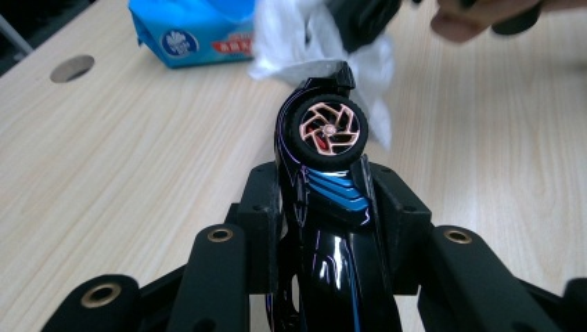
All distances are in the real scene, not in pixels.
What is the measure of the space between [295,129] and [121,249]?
0.570 feet

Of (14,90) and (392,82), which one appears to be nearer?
(392,82)

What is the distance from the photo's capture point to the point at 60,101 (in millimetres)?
304

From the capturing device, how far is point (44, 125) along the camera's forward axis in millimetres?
285

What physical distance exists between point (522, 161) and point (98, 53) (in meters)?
0.43

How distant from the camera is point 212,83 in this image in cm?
28.8

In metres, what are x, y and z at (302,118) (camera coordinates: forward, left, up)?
(0.092, -0.003, 0.015)

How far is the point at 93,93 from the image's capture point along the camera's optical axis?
304mm

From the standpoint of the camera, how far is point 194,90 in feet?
0.94

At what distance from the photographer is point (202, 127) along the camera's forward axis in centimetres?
25.6

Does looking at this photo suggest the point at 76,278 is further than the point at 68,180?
No

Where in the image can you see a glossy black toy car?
(326, 201)

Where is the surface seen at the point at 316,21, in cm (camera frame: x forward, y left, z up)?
(11.0, -0.8, 5.3)

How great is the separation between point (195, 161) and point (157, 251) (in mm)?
73

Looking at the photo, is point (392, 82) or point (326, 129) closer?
point (326, 129)

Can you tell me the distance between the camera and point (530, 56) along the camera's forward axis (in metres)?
0.26

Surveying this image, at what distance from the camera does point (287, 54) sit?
0.11 metres

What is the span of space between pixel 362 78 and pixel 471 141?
130 mm
